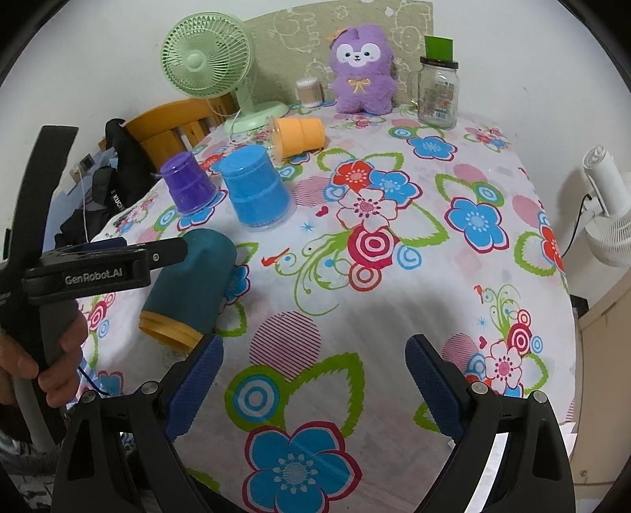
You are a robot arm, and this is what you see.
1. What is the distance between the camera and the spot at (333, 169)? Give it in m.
Maybe 0.314 m.
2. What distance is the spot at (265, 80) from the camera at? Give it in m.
Close to 0.501 m.
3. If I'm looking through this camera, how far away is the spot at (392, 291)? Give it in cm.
I'd estimate 19.6 cm.
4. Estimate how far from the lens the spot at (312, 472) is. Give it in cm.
12.6 cm from the camera.
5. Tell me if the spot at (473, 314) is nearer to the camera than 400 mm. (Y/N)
Y
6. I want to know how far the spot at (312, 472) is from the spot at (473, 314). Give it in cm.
Around 17.5 cm.
